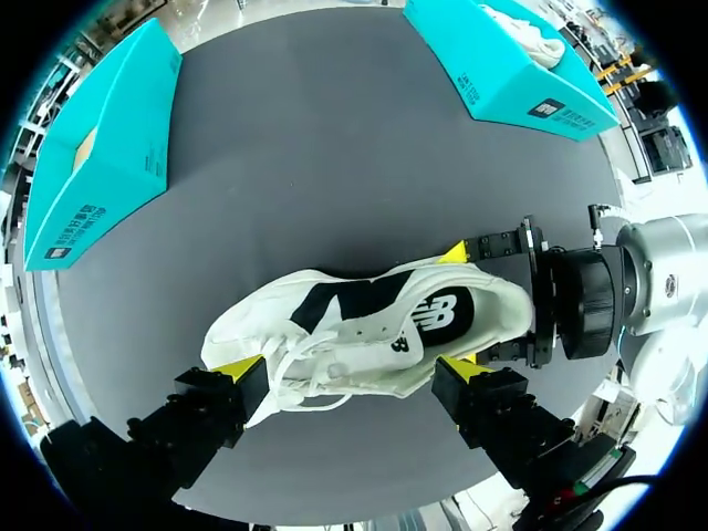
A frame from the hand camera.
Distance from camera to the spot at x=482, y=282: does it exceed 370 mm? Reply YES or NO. NO
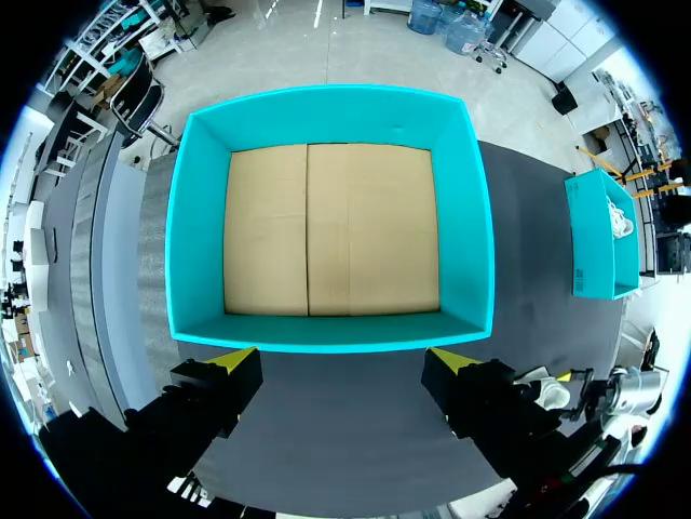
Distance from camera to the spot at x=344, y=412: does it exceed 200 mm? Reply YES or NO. YES
